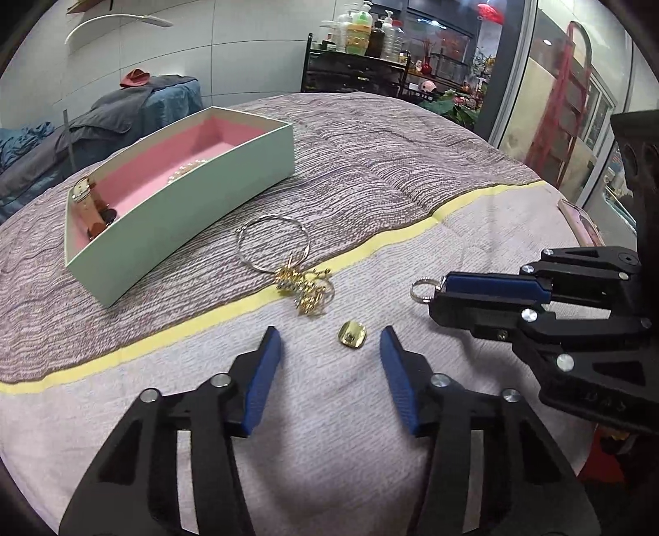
the spot at (447,64) vs the small gold pendant located at (352,335) nearer - the small gold pendant located at (352,335)
measured depth of the mint box located at (185,215) - 0.151 m
the spot at (198,252) or the spot at (297,445) farther away - the spot at (198,252)
the spot at (209,180) compared to the spot at (371,146), nearer - the spot at (209,180)
est. distance the small gold pendant located at (352,335) to the mint box located at (185,215) - 0.133 m
camera-to-spot at (459,141) distance - 0.377 m
